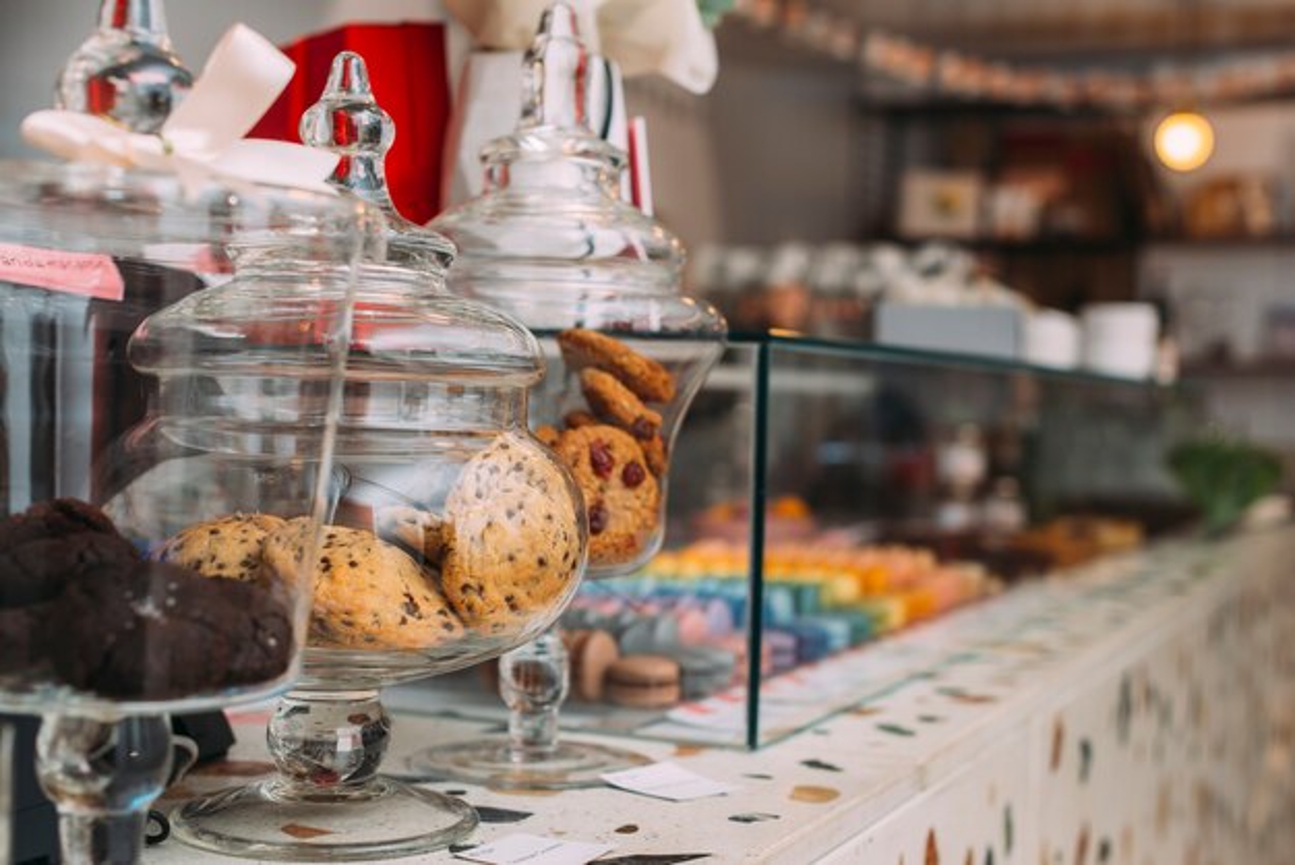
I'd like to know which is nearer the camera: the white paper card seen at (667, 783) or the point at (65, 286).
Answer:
point at (65, 286)
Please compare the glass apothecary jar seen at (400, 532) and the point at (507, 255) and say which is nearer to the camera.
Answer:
glass apothecary jar seen at (400, 532)
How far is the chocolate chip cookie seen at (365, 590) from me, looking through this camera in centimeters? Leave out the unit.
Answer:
116.1
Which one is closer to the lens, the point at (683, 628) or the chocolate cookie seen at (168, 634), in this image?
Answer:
chocolate cookie seen at (168, 634)
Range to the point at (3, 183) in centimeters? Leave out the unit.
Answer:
101.3
